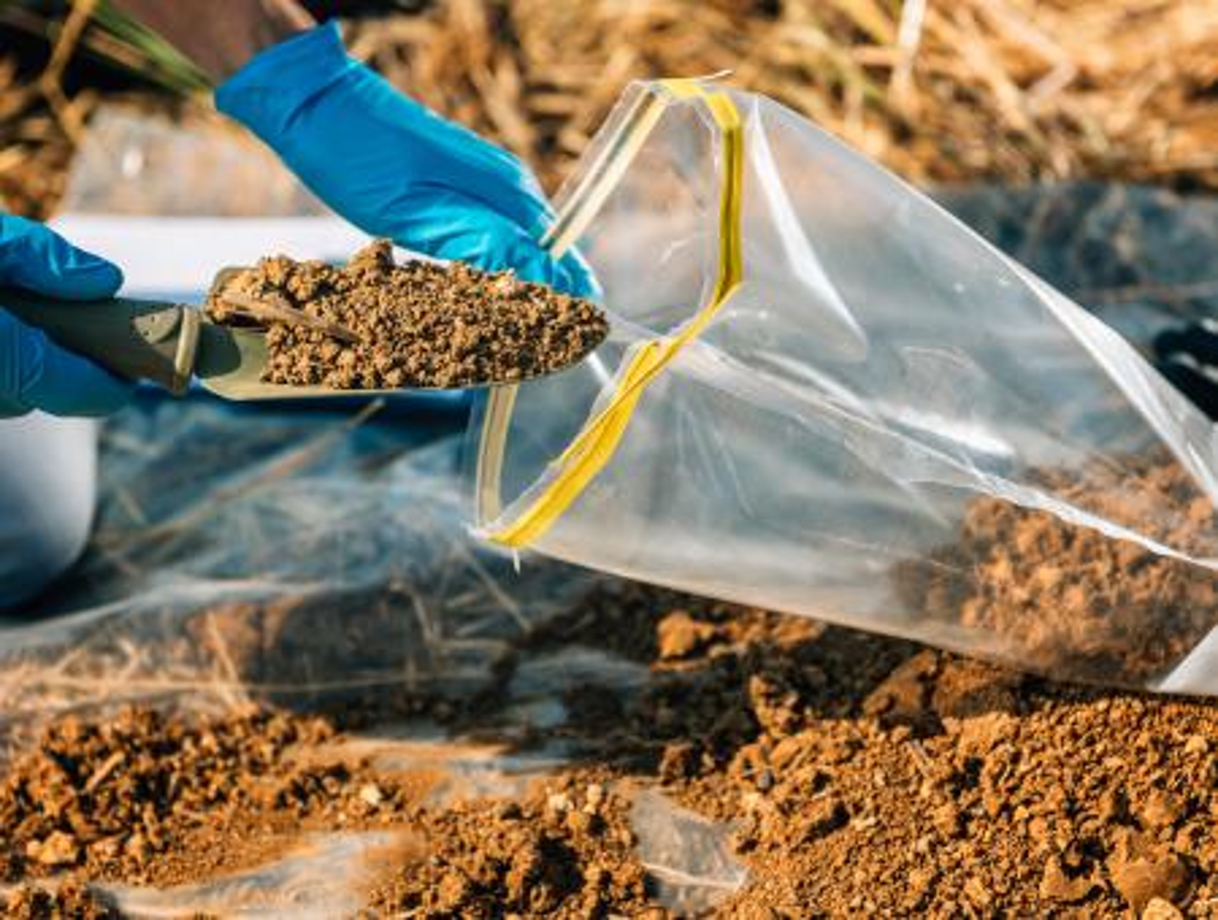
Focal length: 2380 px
How far does the spot at column 1084, row 212 lie from the point of view of this shot? Roughly is fine.
Answer:
132 cm
How far does the yellow bag seal strip @ column 650, row 350 lie from the point of view of this shot? Roughly is fine.
Answer:
95 cm
How far does the blue latex glove @ column 396, row 161 lie from the point of view of this shot? Roughly is fine.
Answer:
106 cm
